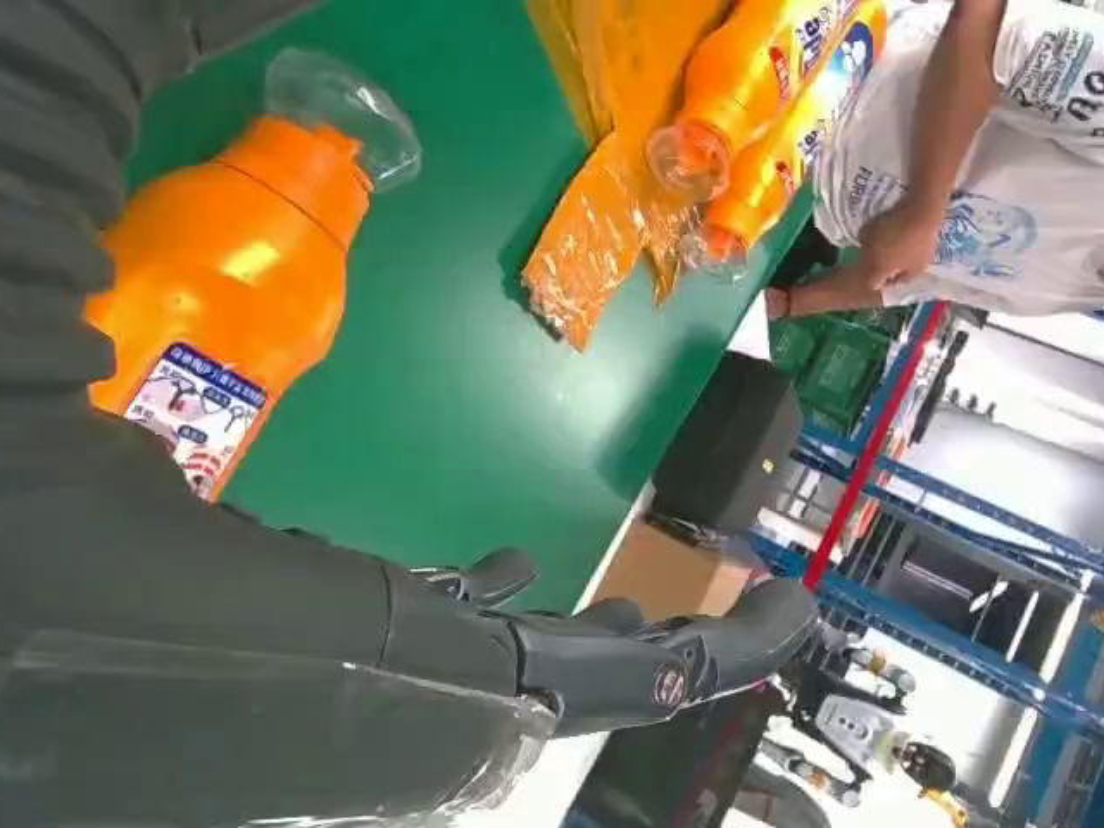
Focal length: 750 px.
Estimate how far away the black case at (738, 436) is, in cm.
91.4
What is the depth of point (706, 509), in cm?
90.1
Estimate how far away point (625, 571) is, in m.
0.902
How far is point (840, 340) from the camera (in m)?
2.860
